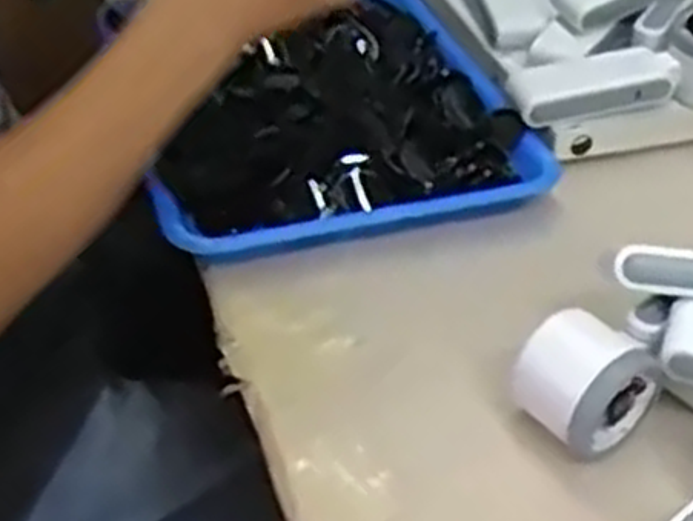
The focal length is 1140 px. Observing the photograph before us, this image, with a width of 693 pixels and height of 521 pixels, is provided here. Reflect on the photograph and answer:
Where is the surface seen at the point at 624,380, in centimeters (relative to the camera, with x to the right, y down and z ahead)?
(13.1, 5.6, 54.2)

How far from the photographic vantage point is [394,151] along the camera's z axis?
2.367ft

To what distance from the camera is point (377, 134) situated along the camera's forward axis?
28.79 inches

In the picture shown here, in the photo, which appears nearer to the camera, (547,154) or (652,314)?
(652,314)

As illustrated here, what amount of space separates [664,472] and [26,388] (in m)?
0.411

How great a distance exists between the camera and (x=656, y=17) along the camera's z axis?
80.3 centimetres

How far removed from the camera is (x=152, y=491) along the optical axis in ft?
2.514

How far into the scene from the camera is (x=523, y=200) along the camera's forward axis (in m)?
0.714

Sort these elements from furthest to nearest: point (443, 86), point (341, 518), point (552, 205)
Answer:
point (443, 86)
point (552, 205)
point (341, 518)

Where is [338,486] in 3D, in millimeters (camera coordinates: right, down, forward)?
(-4, 109, 557)

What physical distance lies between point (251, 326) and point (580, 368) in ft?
0.595

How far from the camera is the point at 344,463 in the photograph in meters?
0.573

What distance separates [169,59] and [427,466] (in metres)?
0.257

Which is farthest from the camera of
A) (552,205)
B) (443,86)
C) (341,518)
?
(443,86)

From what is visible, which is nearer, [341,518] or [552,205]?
[341,518]

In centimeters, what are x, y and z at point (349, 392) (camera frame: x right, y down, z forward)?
(0.2, 7.1, 61.9)

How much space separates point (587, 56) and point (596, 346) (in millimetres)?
277

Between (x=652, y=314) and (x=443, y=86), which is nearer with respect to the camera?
(x=652, y=314)

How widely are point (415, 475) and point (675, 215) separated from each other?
0.843ft

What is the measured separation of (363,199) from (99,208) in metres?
0.168

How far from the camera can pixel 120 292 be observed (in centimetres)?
75.0

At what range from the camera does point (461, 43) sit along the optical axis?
2.826 ft

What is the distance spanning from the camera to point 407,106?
75.7 centimetres
